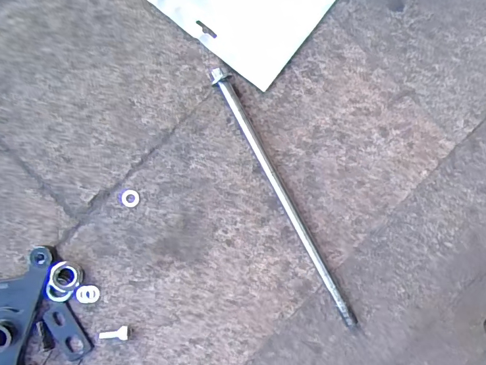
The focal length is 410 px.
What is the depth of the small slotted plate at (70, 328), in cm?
38.3
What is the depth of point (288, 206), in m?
0.372
